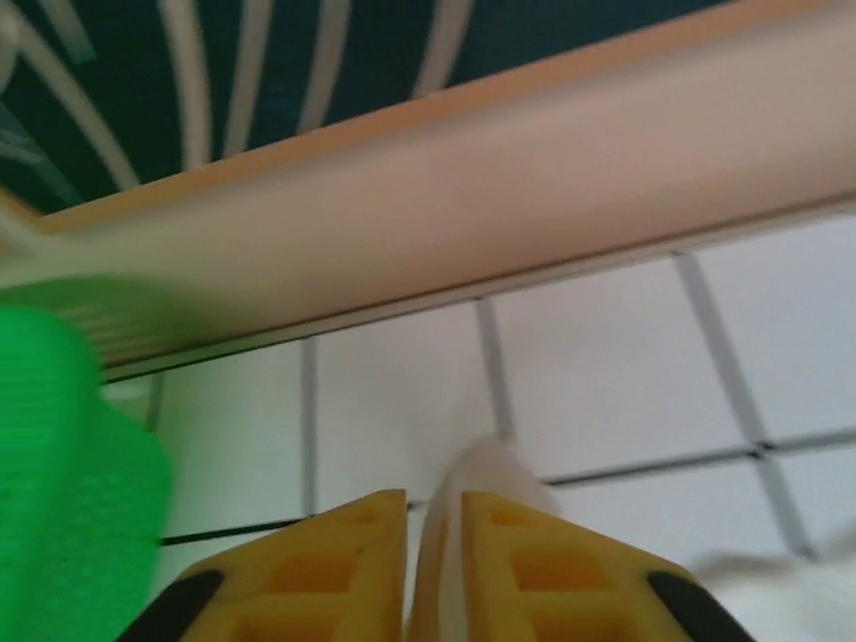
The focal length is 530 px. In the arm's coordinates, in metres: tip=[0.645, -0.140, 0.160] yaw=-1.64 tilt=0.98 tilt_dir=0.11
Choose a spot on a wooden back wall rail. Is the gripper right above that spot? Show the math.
Wooden back wall rail: at (535, 174)
Spot straight below the gripper: (522, 570)
Error right in the picture ≈ 0.026 m
Error up in the picture ≈ 0.147 m
Picture right, in the arm's axes = (cos(yaw), sin(yaw)) = (cos(-1.64), sin(-1.64)) = (-0.069, -0.998)
Picture up, in the arm's axes = (-sin(yaw), cos(yaw)) = (0.998, -0.069)
Move = error right × picture right + error up × picture up = 0.026 × (-0.069, -0.998) + 0.147 × (0.998, -0.069) = (0.145, -0.036) m
Target = tip + move = (0.645, -0.140) + (0.145, -0.036) = (0.790, -0.176) m
Length of the move = √(0.145² + (-0.036)²) = 0.149 m
Lined up (within 0.02 m)? 0.149 ≥ 0.02, so no
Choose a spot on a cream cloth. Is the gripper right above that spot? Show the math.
Cream cloth: at (495, 468)
Spot straight below the gripper: (522, 570)
Error right in the picture ≈ -0.007 m
Error up in the picture ≈ 0.041 m
Picture right, in the arm's axes = (cos(yaw), sin(yaw)) = (cos(-1.64), sin(-1.64)) = (-0.069, -0.998)
Picture up, in the arm's axes = (-sin(yaw), cos(yaw)) = (0.998, -0.069)
Move = error right × picture right + error up × picture up = -0.007 × (-0.069, -0.998) + 0.041 × (0.998, -0.069) = (0.041, 0.004) m
Target = tip + move = (0.645, -0.140) + (0.041, 0.004) = (0.686, -0.136) m
Length of the move = √(0.041² + 0.004²) = 0.041 m
Lined up (within 0.02 m)? 0.041 ≥ 0.02, so no
